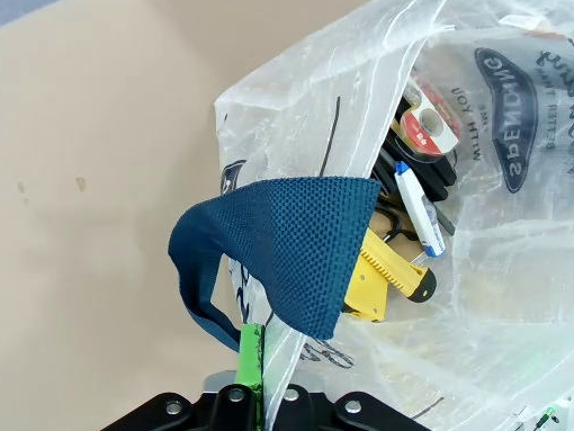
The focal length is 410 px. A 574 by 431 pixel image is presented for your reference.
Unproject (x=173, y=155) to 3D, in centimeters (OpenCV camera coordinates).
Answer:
(-10.5, -5.6, 36.5)

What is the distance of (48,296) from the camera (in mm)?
325

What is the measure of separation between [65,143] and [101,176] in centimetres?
4.9

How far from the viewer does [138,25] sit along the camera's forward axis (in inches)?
14.15

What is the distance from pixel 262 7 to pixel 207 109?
0.130 metres

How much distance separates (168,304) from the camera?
0.356 meters

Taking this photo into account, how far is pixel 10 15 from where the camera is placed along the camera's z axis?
1.031 meters

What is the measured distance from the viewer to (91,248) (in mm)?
340

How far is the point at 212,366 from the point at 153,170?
193 millimetres

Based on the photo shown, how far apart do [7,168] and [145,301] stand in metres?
0.186

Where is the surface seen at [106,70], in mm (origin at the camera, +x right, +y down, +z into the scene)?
(-173, -142, 350)

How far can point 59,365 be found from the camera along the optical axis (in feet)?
1.056

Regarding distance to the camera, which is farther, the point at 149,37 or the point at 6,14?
the point at 6,14

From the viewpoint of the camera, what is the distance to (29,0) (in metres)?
1.054

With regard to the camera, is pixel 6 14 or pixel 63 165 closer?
pixel 63 165

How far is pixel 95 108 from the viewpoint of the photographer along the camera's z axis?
346mm

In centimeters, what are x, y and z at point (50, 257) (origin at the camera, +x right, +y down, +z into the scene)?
(-21.7, 3.5, 32.8)

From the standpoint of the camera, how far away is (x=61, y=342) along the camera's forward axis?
1.066ft

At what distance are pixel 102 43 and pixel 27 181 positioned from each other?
0.152 metres

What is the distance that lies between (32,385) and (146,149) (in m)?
0.255

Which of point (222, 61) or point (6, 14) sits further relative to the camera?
point (6, 14)
